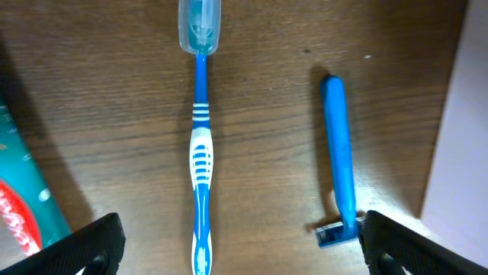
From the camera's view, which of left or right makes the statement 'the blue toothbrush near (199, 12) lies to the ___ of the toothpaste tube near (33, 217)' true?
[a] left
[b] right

b

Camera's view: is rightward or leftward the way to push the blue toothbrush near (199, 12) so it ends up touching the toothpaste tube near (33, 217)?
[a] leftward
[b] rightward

a

